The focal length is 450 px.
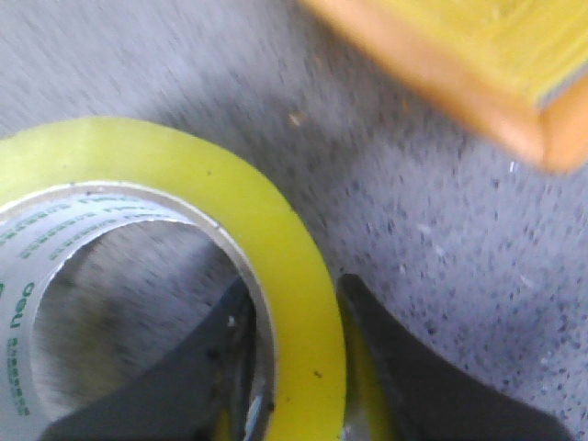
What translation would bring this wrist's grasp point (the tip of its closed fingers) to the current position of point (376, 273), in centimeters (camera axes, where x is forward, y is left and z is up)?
(4.3, -2.9, 0.8)

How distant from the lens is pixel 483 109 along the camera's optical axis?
3.99 inches

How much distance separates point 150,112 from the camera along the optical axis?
175 mm

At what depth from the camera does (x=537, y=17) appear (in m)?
0.144

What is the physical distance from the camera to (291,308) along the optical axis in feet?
0.334

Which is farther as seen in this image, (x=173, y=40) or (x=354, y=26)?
(x=173, y=40)

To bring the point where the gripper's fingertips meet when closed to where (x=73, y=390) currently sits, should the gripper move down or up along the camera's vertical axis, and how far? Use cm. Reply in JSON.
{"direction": "down", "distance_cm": 3.1}

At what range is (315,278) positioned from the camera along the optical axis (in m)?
0.107

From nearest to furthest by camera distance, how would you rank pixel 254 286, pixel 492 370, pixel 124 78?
pixel 254 286
pixel 492 370
pixel 124 78

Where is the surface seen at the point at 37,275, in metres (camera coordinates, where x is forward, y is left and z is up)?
(0.142, 0.080, -0.023)

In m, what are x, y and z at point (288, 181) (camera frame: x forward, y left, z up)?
(0.166, 0.002, 0.008)

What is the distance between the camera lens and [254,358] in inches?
4.12

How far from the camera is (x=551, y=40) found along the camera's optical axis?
0.129m

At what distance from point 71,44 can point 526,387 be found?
0.209 metres

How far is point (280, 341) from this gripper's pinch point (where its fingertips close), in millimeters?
18

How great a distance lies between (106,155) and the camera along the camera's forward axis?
0.108 metres

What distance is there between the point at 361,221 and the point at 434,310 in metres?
0.039

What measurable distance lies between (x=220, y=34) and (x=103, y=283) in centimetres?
10.3

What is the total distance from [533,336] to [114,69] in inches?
7.10

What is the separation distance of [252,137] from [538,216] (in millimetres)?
105

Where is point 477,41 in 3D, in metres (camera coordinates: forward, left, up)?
(0.112, -0.045, 0.039)

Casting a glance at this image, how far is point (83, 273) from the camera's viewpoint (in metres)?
0.157

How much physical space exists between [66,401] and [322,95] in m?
0.139

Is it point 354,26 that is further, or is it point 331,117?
point 331,117

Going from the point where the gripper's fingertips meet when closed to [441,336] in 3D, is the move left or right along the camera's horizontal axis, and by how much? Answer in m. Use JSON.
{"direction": "right", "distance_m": 0.050}

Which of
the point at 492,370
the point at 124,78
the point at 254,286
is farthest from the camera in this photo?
the point at 124,78

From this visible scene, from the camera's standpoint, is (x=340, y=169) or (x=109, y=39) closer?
(x=340, y=169)
